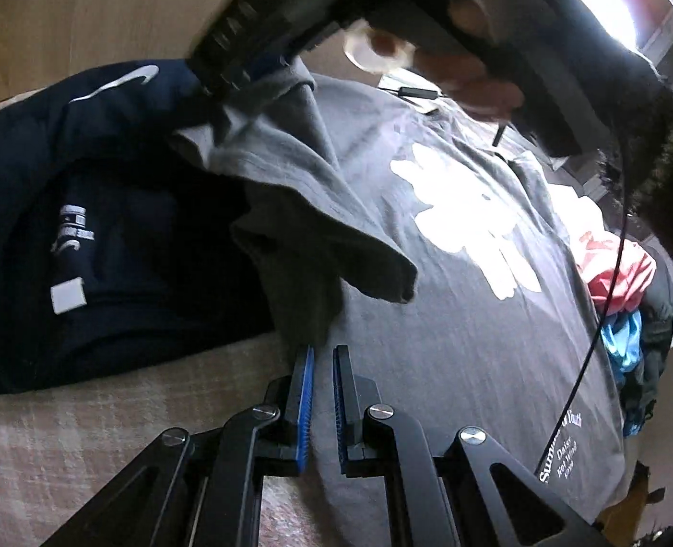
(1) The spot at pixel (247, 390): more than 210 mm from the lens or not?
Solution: No.
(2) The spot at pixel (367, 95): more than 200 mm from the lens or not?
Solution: Yes.
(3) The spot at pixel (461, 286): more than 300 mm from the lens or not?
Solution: No.
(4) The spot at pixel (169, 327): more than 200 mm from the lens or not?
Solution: No.
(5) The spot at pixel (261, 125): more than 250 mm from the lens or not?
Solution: No.
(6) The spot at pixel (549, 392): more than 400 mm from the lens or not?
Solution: No.
